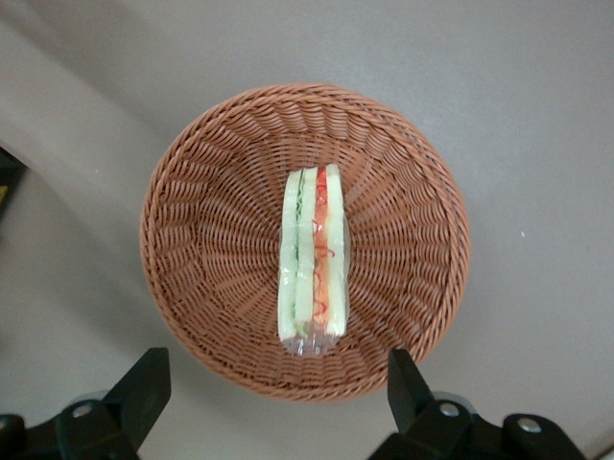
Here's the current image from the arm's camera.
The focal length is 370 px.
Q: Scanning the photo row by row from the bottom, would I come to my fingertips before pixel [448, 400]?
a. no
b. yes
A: a.
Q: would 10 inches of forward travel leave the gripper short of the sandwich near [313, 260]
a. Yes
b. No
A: b.
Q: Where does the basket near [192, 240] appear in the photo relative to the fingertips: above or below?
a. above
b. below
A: a.
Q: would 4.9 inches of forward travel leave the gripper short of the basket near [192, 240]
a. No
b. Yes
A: b.
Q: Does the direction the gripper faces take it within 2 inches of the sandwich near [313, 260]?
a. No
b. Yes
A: b.
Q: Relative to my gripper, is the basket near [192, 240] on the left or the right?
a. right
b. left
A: b.
